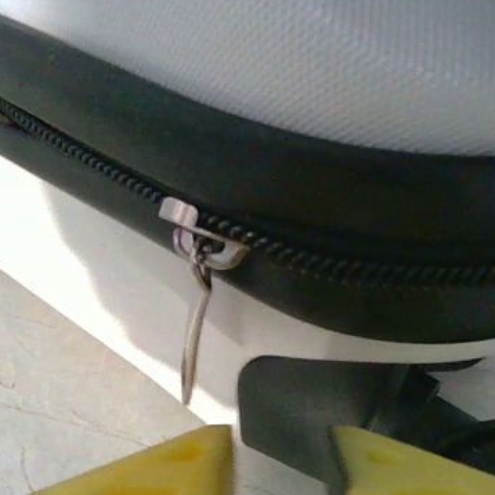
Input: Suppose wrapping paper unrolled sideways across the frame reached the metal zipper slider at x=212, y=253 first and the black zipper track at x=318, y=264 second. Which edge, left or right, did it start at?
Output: left
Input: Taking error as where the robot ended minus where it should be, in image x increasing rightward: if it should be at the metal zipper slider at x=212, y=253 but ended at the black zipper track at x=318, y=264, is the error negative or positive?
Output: positive
